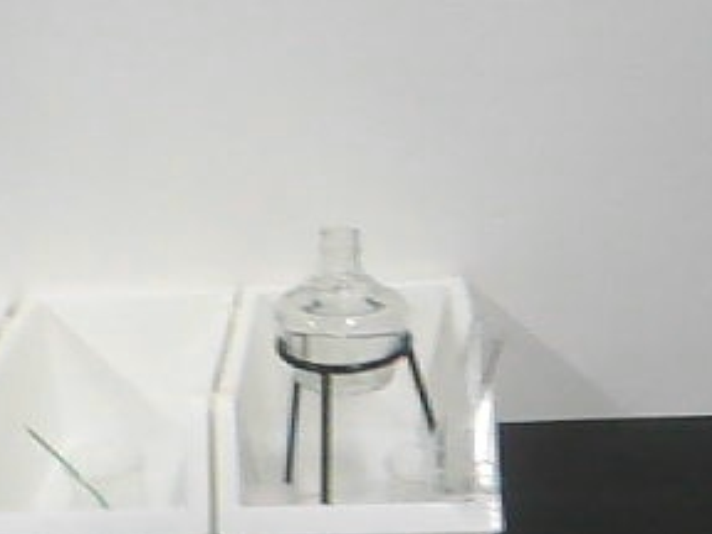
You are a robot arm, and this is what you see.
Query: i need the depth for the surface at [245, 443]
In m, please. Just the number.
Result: 0.696
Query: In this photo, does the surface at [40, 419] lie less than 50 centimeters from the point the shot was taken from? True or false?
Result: false
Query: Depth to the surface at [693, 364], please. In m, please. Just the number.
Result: 0.845
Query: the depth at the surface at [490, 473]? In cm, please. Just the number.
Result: 64.5
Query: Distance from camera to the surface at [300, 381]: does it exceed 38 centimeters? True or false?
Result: true
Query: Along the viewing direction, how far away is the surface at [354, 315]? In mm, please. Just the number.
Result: 686
